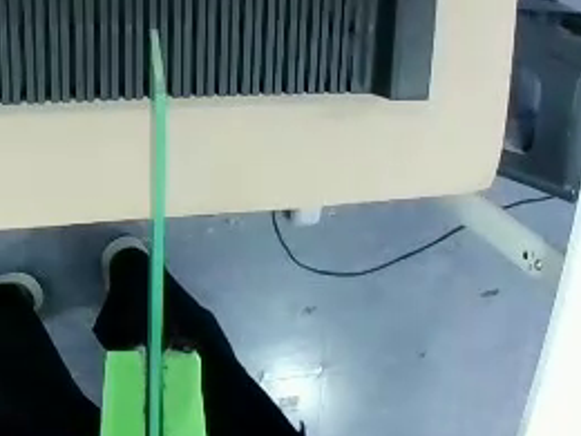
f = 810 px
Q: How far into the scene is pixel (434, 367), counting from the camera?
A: About 196.3 cm from the camera.
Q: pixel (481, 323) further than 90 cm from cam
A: Yes
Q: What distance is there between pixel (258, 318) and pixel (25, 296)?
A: approx 51.7 cm
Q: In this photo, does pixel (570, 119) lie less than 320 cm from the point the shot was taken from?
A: Yes
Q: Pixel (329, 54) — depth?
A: It's 53.8 cm away.
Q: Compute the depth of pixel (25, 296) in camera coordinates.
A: Around 144.0 cm.
